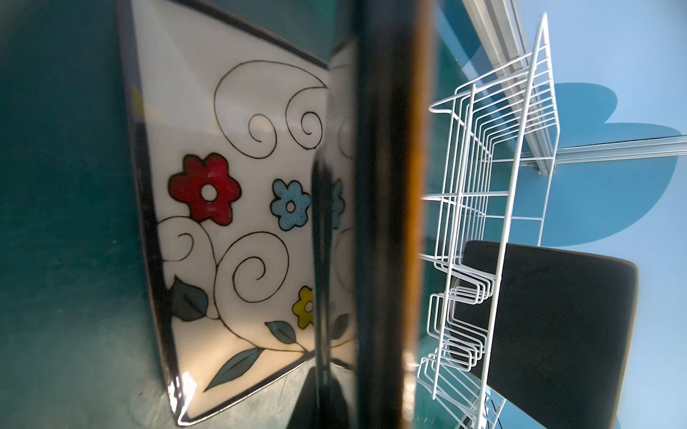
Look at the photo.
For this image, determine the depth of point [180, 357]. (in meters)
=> 0.140 m.
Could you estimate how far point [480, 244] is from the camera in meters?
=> 0.398 m.
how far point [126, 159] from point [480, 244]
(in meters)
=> 0.444 m.
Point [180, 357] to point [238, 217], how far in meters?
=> 0.083 m.
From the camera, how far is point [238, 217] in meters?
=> 0.149 m.
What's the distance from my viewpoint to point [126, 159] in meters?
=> 0.119 m.
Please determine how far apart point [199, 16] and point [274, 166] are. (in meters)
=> 0.079 m.
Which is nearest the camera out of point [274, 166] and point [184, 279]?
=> Point [184, 279].
